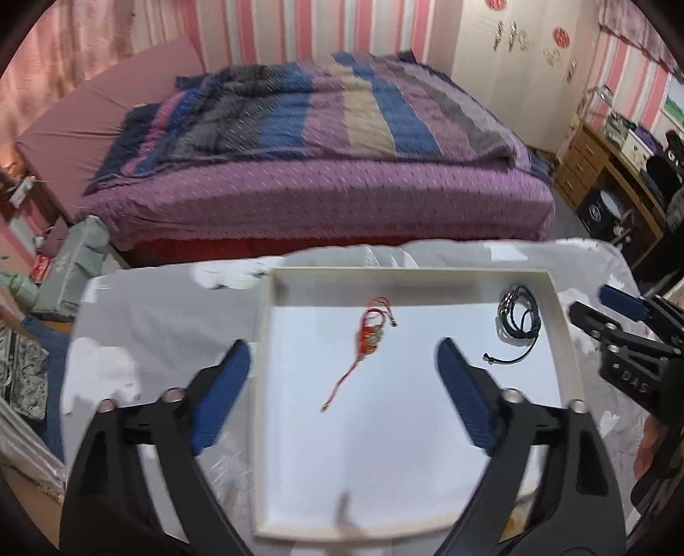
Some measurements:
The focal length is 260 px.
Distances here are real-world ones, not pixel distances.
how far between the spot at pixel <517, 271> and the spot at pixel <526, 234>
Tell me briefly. 100.8 centimetres or so.
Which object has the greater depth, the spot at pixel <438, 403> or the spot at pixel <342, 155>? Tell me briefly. It's the spot at pixel <342, 155>.
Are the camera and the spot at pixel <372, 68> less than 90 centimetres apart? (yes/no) No
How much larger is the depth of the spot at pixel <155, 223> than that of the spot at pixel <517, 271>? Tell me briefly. That's about 58.5 centimetres.
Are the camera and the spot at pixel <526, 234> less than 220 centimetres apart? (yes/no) Yes
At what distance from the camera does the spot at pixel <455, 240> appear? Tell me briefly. Approximately 103.2 centimetres.
